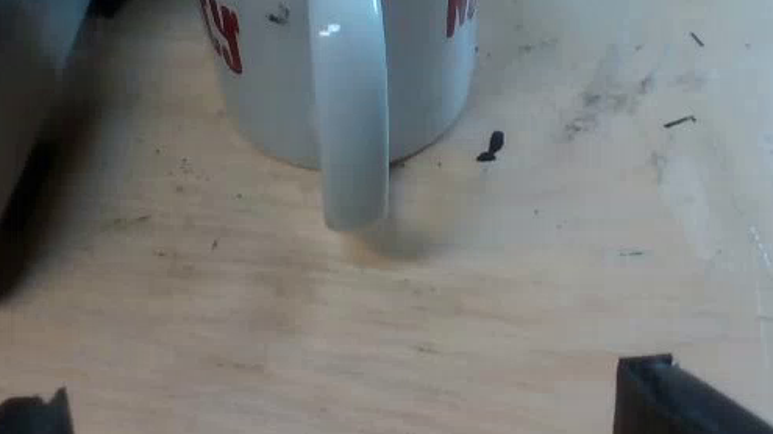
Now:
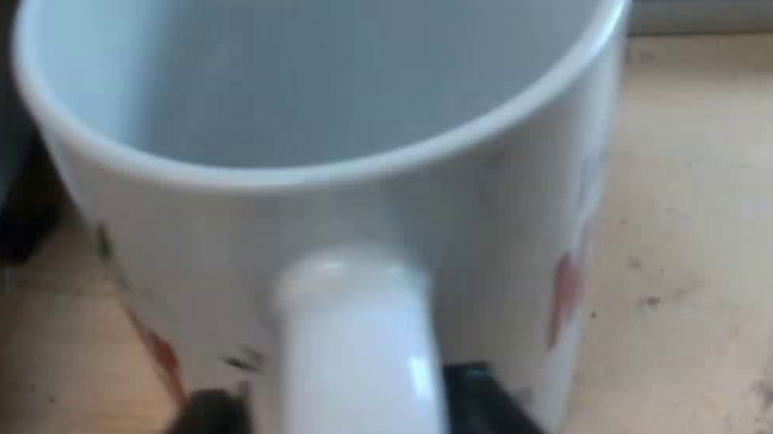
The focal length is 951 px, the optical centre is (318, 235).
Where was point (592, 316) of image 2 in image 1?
[487, 56]
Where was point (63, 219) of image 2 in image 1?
out of view
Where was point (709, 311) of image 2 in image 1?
[561, 54]
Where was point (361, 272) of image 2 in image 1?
out of view
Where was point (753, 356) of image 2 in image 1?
[583, 79]
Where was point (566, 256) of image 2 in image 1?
out of view
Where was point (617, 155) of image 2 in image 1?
out of view
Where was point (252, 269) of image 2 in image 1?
out of view
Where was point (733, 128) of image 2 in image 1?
out of view
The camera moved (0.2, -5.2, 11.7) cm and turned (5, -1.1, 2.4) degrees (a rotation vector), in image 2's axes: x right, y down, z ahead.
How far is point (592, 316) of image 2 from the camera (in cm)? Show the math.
In image 1: (487, 56)
Lens distortion: small
Corrected for the turn = (487, 56) rotated by (-5, 1.1, -2.4) degrees = (498, 133)
Disparity in y = 133 − 316 = -183 px
Pixels from centre = 133 − 235 = -102 px
Depth = (focal length × move down − pixels from centre × move ahead) ÷ disparity = (951 × (-5.2) − (-102) × 11.7) ÷ (-183) = (-4945.2 − (-1193.4)) ÷ (-183) = -3751.8 ÷ (-183) = 20.5 cm
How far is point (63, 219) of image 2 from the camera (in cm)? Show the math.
In image 1: out of view, so can't triangulate
Depth ≈ 24.3 cm
